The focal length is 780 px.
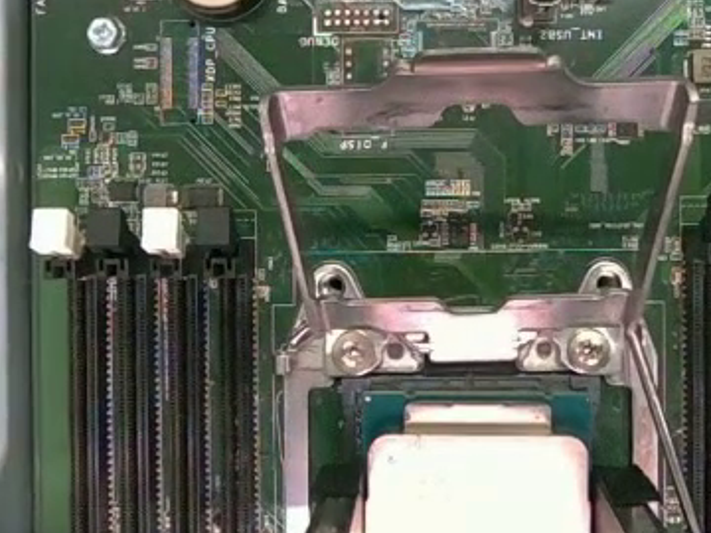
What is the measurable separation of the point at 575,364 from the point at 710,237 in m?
0.036

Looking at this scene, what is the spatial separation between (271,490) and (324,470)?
0.016 meters

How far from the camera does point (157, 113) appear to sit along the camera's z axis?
0.165m

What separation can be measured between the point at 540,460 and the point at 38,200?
4.50 inches

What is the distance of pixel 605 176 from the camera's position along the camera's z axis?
0.156 metres

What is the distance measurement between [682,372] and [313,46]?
10.1 centimetres

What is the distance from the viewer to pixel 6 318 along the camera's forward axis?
0.165 m

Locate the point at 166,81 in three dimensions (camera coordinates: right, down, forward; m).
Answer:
(-0.039, -0.039, 0.164)

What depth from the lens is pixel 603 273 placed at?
6.18 inches

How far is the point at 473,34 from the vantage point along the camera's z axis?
156 millimetres

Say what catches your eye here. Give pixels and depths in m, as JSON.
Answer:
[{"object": "cpu", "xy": [476, 530], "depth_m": 0.149}, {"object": "metal load bracket", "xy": [476, 85], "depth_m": 0.156}]

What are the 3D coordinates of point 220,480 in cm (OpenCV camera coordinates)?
(-2.7, 4.4, 16.8)

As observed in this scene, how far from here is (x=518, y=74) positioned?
6.12 inches

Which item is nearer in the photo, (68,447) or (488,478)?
(488,478)

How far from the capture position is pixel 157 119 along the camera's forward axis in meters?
0.165

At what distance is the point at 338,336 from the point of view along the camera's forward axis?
0.523ft
